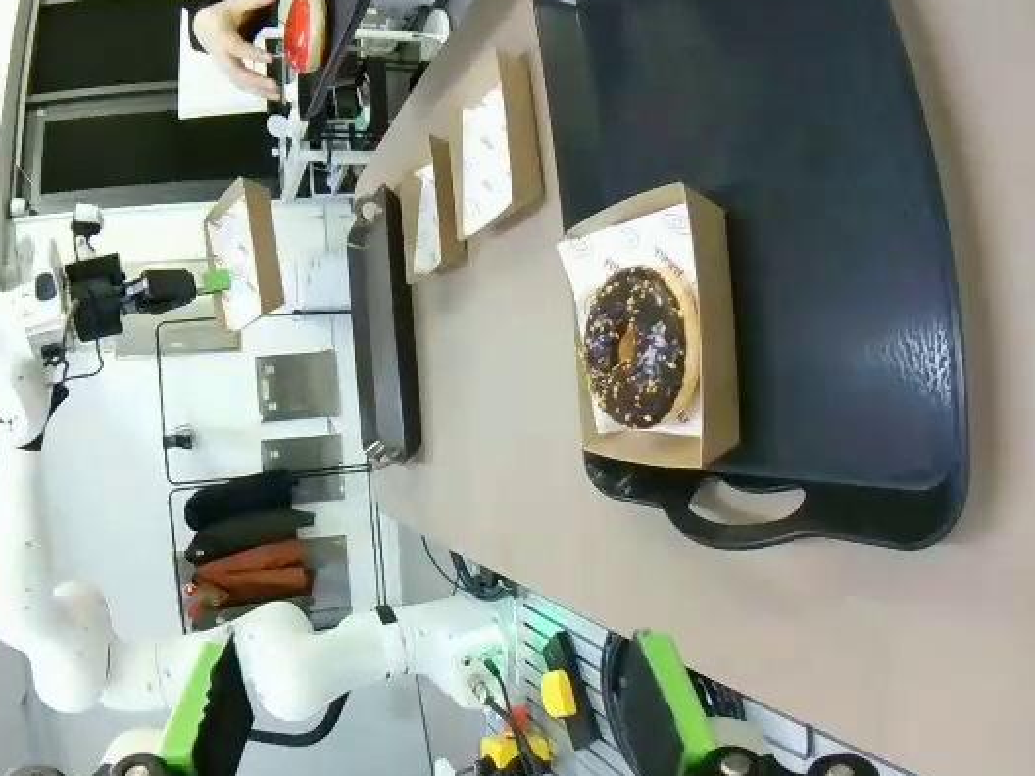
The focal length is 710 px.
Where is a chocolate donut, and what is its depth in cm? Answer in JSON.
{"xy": [641, 361], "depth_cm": 38.2}
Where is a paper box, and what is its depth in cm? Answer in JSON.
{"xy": [432, 193], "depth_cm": 78.1}
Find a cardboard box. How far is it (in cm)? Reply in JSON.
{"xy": [673, 232], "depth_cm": 34.6}
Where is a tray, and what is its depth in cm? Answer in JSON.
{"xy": [755, 85], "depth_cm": 29.7}
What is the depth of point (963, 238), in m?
0.207
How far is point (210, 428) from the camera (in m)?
4.157
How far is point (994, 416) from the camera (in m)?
0.204
